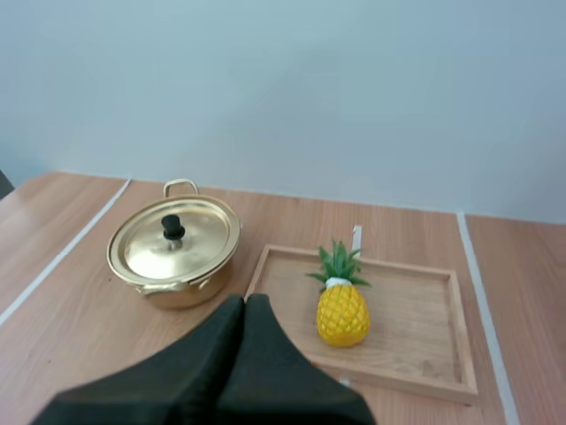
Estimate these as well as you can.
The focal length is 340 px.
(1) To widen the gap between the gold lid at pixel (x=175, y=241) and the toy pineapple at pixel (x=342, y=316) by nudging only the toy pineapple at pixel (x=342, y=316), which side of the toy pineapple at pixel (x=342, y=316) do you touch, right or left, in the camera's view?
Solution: left
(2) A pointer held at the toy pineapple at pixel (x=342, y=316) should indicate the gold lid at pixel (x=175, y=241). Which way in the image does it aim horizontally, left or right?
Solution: left
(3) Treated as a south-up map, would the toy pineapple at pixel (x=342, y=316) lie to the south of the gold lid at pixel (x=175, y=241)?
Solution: no
